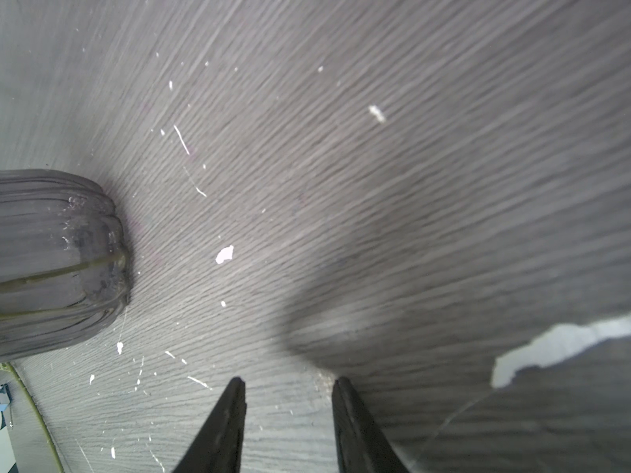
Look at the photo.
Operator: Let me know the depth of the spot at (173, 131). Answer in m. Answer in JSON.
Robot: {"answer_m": 0.125}
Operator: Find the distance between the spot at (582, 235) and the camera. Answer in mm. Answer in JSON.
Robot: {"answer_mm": 63}
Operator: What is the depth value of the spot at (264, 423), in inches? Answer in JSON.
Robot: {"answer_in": 4.6}
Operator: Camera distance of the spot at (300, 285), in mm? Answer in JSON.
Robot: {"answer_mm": 100}
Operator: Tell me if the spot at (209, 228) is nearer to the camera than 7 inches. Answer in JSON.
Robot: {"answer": true}
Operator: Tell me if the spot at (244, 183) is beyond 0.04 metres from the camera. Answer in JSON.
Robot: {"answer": true}
